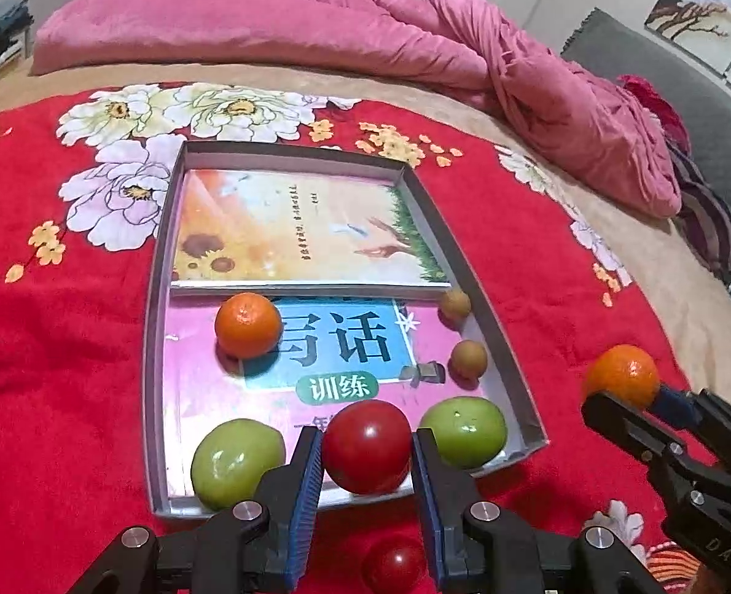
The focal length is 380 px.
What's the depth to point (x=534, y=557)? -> Approximately 54 millimeters.
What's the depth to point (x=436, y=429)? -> Approximately 193 millimeters.
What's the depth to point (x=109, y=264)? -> Approximately 219 millimeters.
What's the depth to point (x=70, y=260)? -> Approximately 207 millimeters.
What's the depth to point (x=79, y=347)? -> Approximately 182 millimeters.
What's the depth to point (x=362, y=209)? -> Approximately 335 millimeters.
